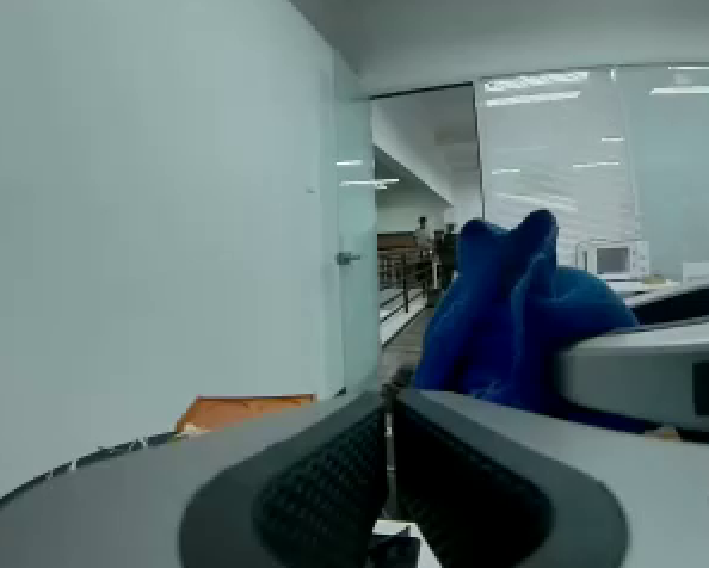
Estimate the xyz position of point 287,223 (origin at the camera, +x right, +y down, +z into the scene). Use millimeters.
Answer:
(-349, -308, 1838)

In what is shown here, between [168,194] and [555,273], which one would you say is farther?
[168,194]

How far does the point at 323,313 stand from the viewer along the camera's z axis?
2216 mm

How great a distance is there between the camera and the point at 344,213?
7.831 ft

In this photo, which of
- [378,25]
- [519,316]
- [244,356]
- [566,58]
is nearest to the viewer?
[519,316]

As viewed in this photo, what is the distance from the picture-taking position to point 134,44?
0.91m

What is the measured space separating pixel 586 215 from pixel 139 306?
8.769ft

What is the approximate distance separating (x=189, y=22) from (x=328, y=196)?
132.8cm

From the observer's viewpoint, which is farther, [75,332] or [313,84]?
[313,84]

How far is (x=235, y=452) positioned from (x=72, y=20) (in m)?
1.25

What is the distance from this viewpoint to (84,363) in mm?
879

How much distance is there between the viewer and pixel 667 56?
169.5 cm

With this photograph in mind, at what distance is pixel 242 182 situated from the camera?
4.909ft

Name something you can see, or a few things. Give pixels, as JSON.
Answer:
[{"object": "cloth", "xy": [509, 311]}]

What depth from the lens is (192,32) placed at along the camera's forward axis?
1116mm

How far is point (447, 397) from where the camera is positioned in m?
0.11

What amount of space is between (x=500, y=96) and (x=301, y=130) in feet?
5.10

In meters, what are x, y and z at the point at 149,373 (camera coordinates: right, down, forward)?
(-0.647, 0.301, 1.090)
